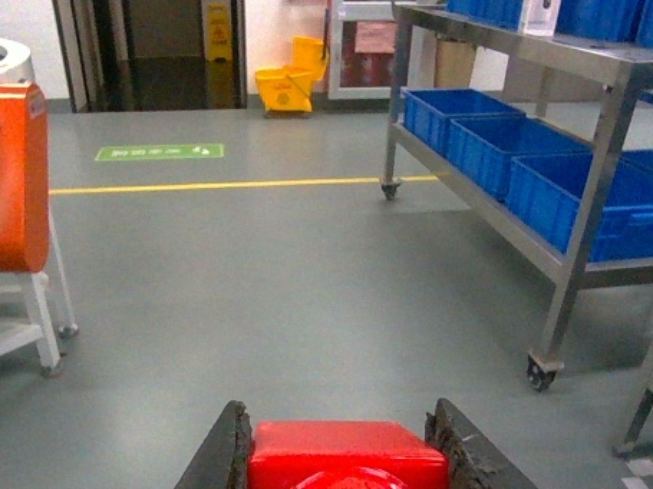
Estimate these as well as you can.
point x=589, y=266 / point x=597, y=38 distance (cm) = 70.4
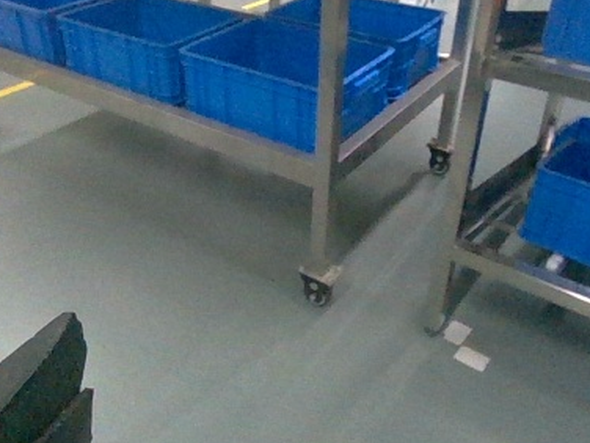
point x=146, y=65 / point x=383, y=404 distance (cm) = 98.5
